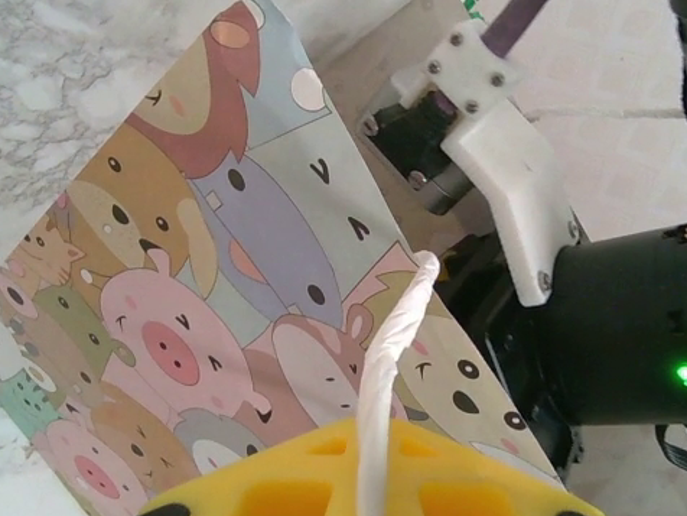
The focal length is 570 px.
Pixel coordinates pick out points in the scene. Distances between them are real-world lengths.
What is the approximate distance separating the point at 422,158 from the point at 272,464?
0.352ft

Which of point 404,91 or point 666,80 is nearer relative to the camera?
point 404,91

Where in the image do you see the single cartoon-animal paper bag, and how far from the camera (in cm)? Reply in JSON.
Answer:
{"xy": [198, 320], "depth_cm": 17.6}

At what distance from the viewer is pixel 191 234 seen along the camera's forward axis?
0.527 ft

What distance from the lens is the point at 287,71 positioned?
123mm

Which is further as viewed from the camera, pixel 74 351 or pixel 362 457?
pixel 74 351

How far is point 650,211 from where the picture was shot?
557mm

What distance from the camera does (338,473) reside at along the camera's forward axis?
7.1 centimetres

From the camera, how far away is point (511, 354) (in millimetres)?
149

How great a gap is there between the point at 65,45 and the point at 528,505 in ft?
1.47

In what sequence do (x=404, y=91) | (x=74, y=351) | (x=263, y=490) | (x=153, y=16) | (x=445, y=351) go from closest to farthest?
(x=263, y=490) < (x=445, y=351) < (x=404, y=91) < (x=74, y=351) < (x=153, y=16)

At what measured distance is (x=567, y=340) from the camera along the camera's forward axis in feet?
0.50

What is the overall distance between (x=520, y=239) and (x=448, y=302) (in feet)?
0.09

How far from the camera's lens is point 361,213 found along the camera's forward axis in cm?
12.7

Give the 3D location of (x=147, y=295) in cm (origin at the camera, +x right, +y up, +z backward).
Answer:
(-6.3, -1.2, -18.3)

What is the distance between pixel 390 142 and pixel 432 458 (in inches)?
4.18

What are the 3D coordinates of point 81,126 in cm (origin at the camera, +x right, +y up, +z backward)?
(-17.9, 9.0, -39.4)

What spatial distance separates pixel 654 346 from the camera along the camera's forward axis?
140 millimetres
